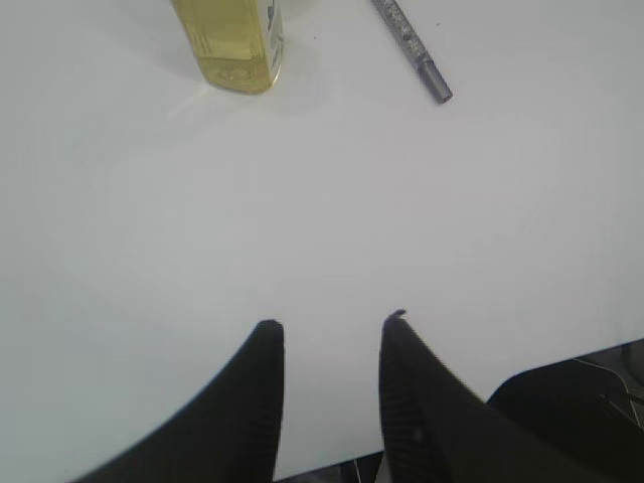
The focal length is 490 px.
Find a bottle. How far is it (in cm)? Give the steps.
Pixel: (233, 45)
Opposite edges: (191, 47), (282, 47)
Apparent size = 282 - 191 = 91 px
Actual size ≈ 6.7 cm
Depth = focal length · actual size / apparent size = 490 · 6.7 / 91 = 36.1 cm
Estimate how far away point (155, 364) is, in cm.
34.2
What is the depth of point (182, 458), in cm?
6.6
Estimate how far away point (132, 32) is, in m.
0.400
